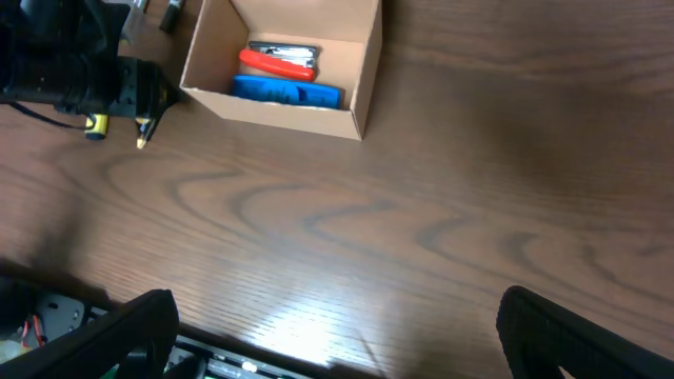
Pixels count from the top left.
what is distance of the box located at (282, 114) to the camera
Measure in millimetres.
372 millimetres
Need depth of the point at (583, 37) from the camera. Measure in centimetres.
39.9 centimetres
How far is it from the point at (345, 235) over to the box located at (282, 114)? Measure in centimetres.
15.7 centimetres
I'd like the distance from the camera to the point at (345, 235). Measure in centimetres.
40.7 centimetres
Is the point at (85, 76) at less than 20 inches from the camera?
Yes
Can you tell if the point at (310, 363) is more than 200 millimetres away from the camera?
Yes
